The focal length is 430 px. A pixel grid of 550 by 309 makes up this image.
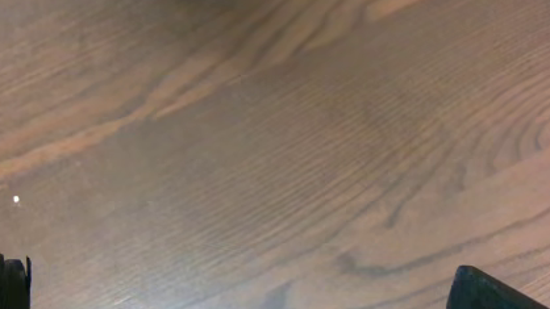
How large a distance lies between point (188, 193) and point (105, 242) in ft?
0.271

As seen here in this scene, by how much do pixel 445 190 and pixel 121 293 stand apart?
30.3 centimetres

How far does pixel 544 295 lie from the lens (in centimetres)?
40.5

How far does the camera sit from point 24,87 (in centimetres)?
36.9

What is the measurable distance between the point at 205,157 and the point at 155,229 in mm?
77

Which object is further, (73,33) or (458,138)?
(458,138)

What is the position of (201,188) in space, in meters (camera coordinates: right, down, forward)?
(-0.066, 0.030, 0.378)

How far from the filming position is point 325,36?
1.355ft

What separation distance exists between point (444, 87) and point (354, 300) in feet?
0.708

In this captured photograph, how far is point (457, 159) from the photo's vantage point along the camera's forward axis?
0.412m

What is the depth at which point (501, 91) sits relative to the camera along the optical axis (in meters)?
0.428

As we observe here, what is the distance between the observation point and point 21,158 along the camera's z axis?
360mm

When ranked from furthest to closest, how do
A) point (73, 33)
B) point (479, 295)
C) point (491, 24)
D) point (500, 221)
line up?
point (491, 24), point (500, 221), point (73, 33), point (479, 295)

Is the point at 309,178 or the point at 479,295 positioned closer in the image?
the point at 479,295

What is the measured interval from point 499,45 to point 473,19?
0.036 metres

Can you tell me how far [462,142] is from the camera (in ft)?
1.363

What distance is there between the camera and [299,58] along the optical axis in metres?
0.406

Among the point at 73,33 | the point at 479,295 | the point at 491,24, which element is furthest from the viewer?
the point at 491,24

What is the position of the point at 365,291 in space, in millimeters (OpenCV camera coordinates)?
(78, 119, 385)

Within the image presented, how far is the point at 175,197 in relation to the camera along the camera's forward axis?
0.374 metres

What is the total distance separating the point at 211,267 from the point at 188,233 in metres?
0.035

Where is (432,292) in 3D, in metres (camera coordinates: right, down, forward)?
(0.137, 0.122, 0.392)

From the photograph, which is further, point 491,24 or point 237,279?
point 491,24
